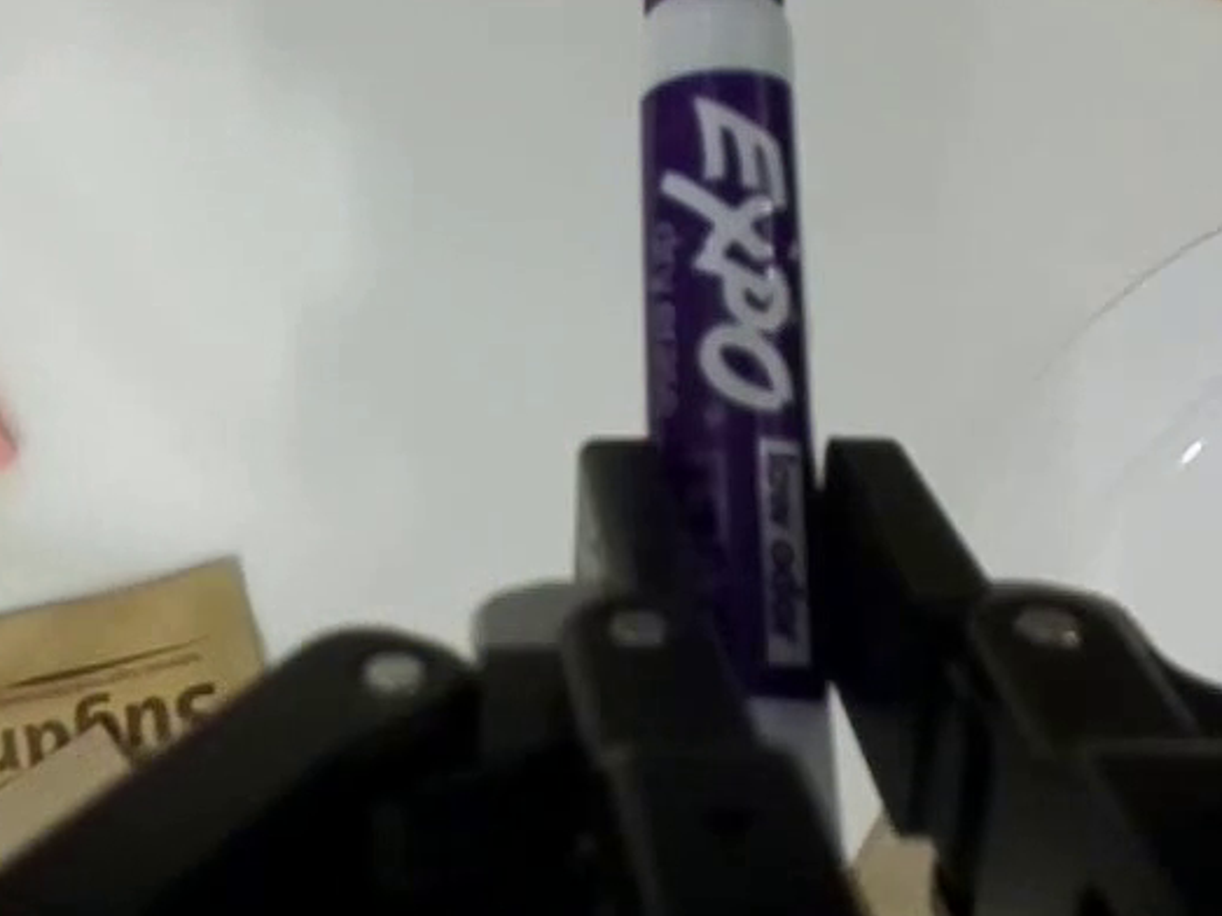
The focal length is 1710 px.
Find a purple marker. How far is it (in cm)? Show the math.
Location: (720, 288)
Edges: (646, 296), (802, 289)
Size in pixels = sqrt((802 - 646)**2 + (296 - 289)**2) = 156 px
Actual size ~ 1.6 cm
Distance = focal length * actual size / size in pixels = 1710 * 1.6 / 156 = 17.5 cm
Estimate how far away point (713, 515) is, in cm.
16.1
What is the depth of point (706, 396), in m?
0.166
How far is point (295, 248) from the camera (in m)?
0.315
